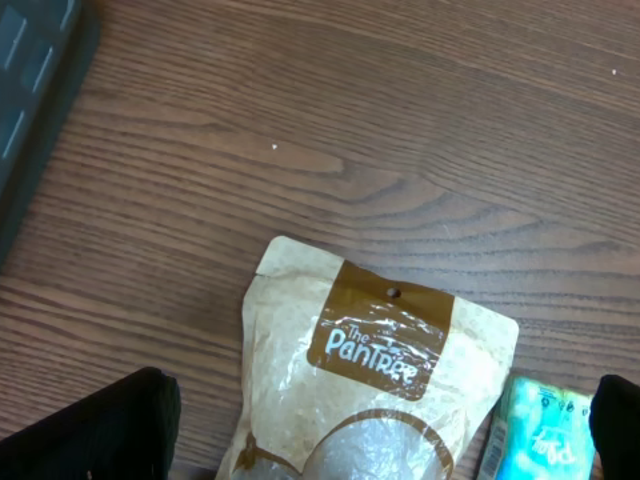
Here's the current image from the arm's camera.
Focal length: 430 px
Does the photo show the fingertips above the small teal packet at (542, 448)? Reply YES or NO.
YES.

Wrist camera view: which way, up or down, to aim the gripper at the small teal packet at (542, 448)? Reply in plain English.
In the wrist camera frame, the gripper points at the small teal packet at (542, 448) by going down.

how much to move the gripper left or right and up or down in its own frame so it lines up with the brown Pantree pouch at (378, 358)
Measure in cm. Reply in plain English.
Aligning the claw with the brown Pantree pouch at (378, 358) in the tool frame takes 0.1 cm to the left and 8.4 cm down.

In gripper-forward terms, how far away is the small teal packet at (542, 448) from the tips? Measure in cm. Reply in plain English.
Looking down the gripper's axis, the fingertips are behind the small teal packet at (542, 448) by 8.7 cm.

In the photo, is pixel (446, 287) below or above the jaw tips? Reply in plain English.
In the photo, pixel (446, 287) is above the jaw tips.

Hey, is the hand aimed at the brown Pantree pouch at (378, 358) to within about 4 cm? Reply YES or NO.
NO.

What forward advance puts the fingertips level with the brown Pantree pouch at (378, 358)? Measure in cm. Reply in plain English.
For the fingertips to be even with the brown Pantree pouch at (378, 358), the arm must advance 10.8 cm.

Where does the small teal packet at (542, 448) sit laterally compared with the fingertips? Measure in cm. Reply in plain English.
Relative to the jaws, the side-to-side position of the small teal packet at (542, 448) is 8.6 cm to the right.

